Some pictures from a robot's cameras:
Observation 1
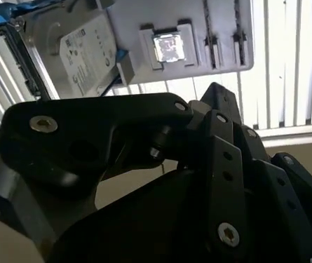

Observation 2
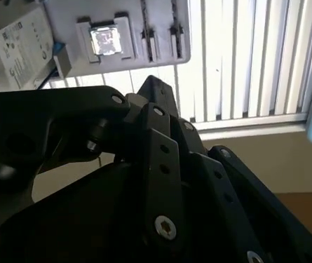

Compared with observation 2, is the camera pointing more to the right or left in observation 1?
left
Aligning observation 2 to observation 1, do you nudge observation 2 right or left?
right
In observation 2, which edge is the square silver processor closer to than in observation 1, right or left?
left
